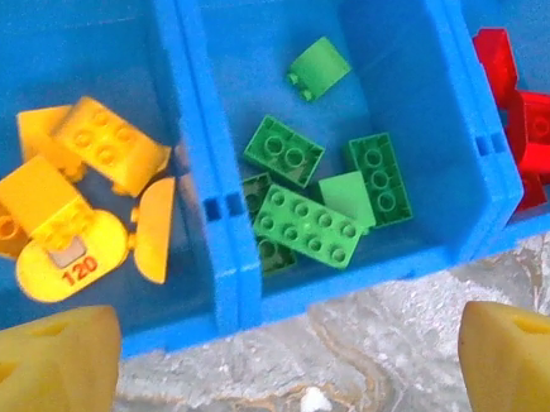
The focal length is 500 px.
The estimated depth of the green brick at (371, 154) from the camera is 0.360 metres.
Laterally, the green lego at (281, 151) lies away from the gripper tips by 0.004 metres to the left.
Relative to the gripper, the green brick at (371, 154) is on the right.
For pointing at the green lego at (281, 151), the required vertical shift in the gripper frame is down.
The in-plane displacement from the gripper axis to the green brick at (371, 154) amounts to 0.061 metres to the right and 0.089 metres down.
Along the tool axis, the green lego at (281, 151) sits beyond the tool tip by 0.235 metres.
